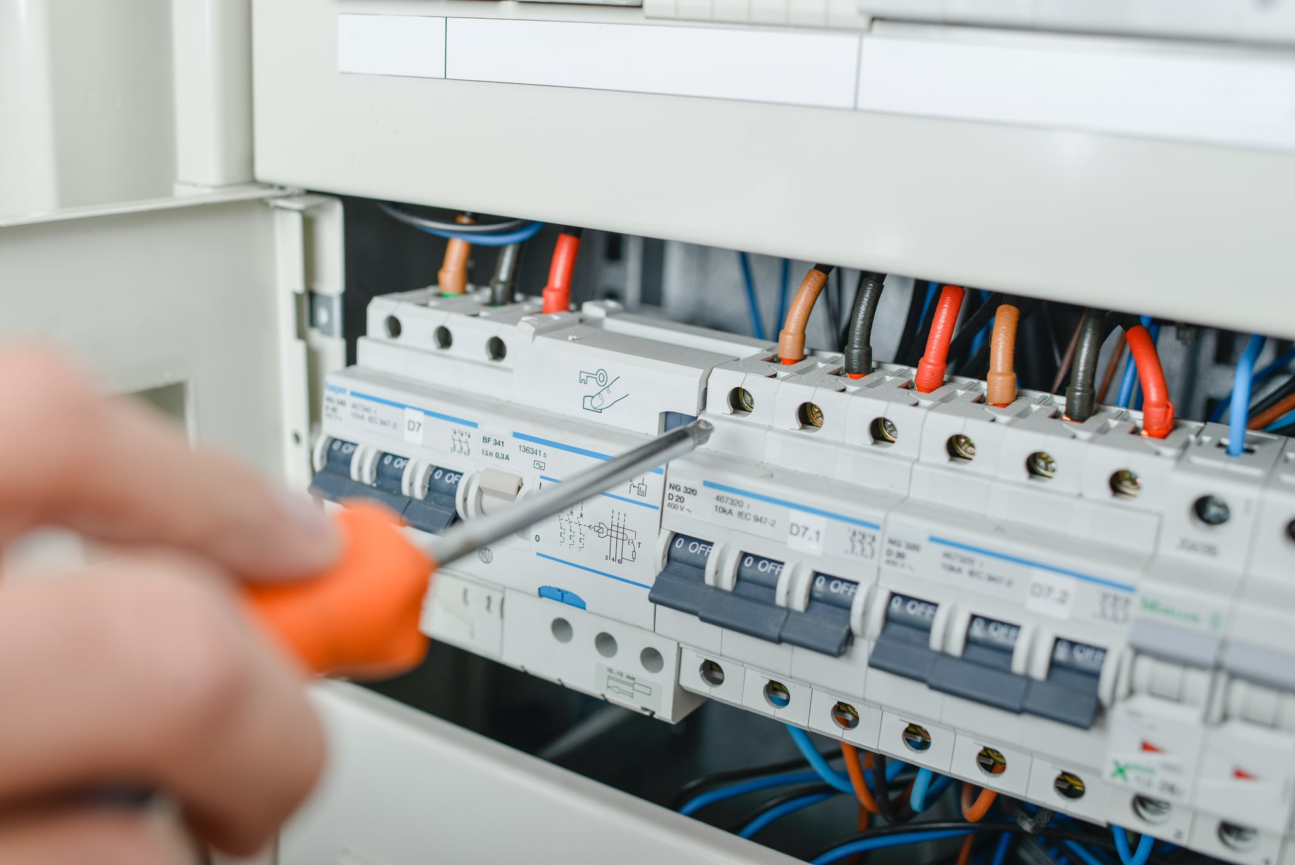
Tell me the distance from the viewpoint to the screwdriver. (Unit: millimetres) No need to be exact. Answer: The distance from the camera to the screwdriver is 393 mm.
